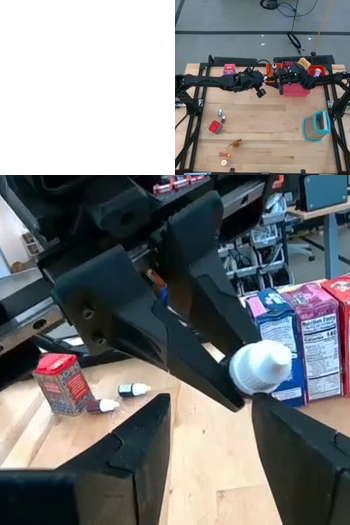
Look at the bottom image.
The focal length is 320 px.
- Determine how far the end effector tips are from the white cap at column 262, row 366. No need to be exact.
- That's about 1 inch.
